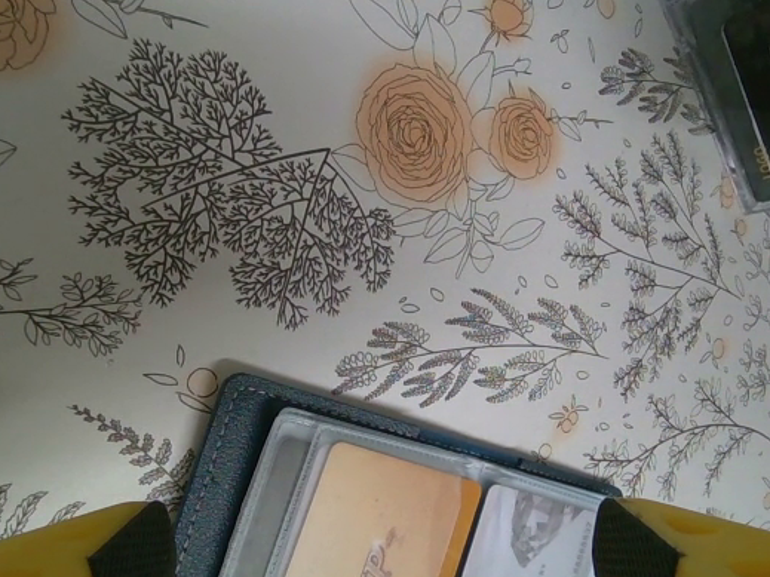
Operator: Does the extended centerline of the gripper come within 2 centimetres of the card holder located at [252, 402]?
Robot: no
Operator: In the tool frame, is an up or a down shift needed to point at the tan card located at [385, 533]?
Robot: down
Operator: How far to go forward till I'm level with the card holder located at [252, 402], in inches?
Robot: 2 inches
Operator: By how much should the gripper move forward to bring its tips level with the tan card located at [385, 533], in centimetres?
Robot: 4 centimetres
